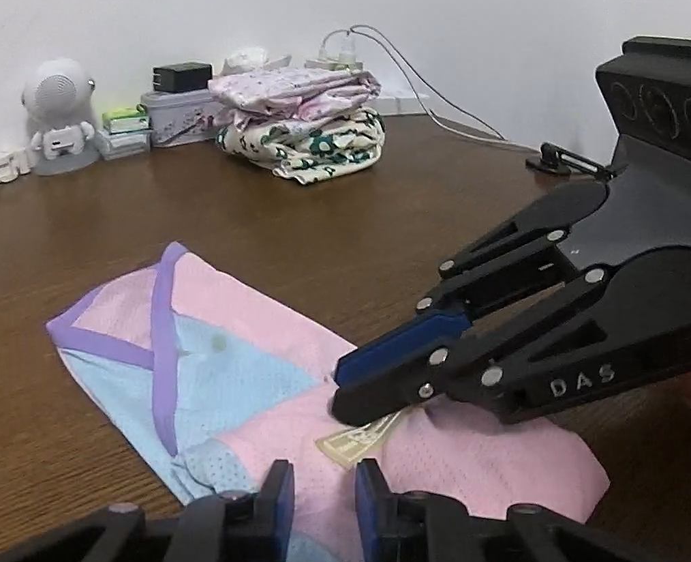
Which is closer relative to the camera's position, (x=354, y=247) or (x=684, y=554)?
(x=684, y=554)

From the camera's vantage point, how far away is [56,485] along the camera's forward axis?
16.6 centimetres

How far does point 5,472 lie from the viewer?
0.548 feet

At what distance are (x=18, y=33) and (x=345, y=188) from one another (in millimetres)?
441

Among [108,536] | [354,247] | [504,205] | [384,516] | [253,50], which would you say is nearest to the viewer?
[108,536]

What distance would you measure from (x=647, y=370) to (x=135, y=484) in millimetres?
183

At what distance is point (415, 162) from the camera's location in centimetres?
54.7

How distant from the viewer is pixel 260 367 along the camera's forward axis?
0.746 ft

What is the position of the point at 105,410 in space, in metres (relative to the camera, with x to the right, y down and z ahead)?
(-0.106, 0.055, 0.200)

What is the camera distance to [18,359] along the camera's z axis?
0.23 metres

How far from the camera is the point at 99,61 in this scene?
54.0 cm

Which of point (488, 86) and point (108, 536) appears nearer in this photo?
point (108, 536)

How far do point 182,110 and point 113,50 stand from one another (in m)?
0.13

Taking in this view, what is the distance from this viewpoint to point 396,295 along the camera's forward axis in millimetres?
303

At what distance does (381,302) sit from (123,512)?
0.727ft

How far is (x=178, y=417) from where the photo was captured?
0.641 ft

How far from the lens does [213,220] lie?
385 millimetres

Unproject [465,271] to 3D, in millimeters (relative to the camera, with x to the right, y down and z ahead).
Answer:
(53, -5, 220)

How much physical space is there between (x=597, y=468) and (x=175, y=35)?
0.65m

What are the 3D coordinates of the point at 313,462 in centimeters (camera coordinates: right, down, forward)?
(-1.1, 6.2, 16.8)

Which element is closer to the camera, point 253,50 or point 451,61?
point 253,50

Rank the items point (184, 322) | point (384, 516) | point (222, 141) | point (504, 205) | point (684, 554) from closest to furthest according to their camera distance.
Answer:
point (384, 516) → point (684, 554) → point (184, 322) → point (504, 205) → point (222, 141)

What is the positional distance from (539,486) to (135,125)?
0.57 metres
